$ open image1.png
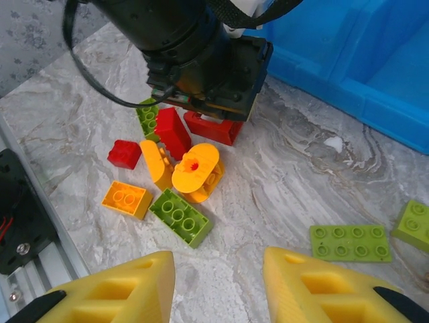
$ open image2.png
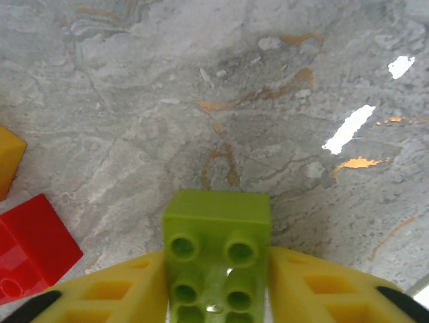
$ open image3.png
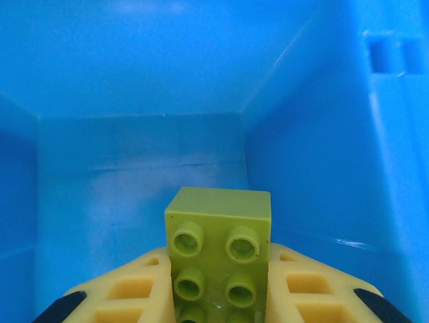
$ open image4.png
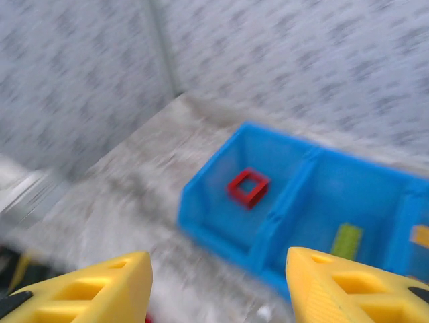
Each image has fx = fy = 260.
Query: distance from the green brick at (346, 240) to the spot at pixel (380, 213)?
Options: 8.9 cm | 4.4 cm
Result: 8.9 cm
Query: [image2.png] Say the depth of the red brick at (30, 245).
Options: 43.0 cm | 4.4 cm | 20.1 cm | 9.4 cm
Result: 9.4 cm
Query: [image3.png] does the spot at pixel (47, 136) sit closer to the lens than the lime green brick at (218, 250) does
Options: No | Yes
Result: No
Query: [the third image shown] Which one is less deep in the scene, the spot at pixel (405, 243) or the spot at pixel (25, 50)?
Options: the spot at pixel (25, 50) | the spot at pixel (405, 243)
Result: the spot at pixel (405, 243)
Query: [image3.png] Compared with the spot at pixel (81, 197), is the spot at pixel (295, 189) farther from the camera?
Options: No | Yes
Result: No
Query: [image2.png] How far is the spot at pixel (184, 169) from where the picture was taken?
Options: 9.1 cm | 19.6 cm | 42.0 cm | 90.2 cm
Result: 9.1 cm
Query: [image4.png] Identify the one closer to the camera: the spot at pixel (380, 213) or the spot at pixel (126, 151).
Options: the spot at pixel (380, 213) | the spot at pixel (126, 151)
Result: the spot at pixel (380, 213)
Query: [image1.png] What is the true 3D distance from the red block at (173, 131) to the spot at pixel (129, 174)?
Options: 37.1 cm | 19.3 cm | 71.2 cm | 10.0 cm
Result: 10.0 cm
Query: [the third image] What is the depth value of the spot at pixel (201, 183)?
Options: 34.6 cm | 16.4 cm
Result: 16.4 cm
